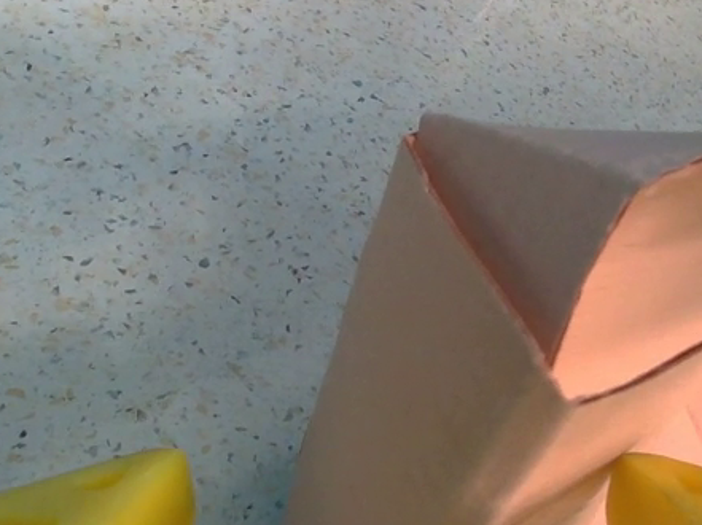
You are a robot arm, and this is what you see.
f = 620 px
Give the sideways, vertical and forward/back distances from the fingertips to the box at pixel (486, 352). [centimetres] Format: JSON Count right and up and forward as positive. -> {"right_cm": 1, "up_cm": 3, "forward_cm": -1}
